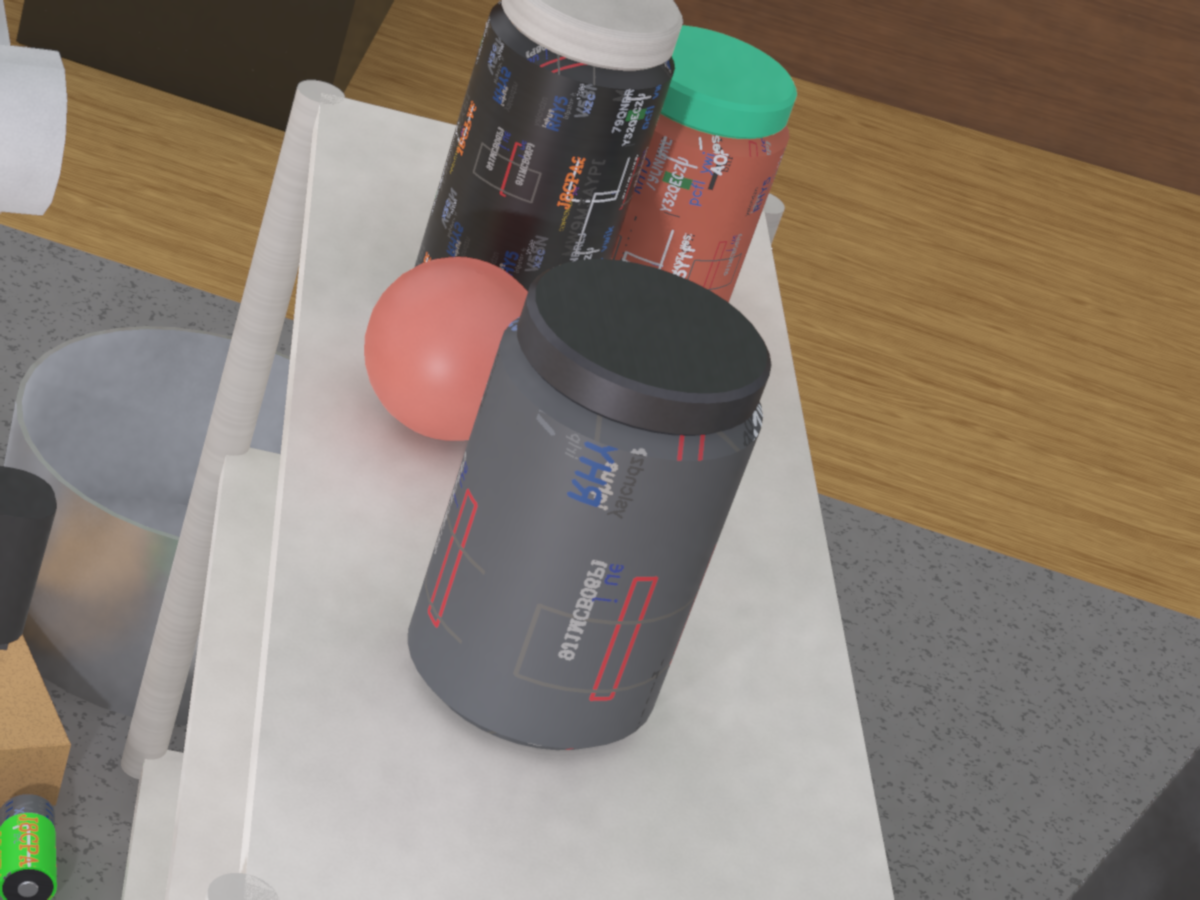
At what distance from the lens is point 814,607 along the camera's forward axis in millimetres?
989

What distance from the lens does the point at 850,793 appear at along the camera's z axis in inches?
35.64

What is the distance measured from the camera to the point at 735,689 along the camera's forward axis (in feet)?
3.07

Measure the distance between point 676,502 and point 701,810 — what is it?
0.356ft

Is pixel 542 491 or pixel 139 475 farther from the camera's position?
pixel 139 475

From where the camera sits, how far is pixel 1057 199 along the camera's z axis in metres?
3.91

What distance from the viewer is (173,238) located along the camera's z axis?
311.8 centimetres

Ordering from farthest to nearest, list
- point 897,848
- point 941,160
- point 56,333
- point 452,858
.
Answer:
point 941,160 → point 56,333 → point 897,848 → point 452,858

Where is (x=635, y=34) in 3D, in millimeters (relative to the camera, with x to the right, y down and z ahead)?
(13, -146, 997)

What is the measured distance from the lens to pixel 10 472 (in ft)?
3.42

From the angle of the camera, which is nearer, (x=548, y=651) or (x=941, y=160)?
(x=548, y=651)

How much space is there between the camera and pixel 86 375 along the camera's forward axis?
151.7 cm

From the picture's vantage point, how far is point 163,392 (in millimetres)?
1553

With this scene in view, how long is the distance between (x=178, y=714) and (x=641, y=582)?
2.117 feet

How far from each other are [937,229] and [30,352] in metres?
2.19

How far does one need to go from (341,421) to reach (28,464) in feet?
1.48

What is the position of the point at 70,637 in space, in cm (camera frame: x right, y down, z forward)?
(-26.6, 9.4, 142.1)

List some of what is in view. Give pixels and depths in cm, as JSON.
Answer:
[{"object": "battery", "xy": [27, 849], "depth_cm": 129.6}, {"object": "ball", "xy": [439, 342], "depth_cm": 96.8}]
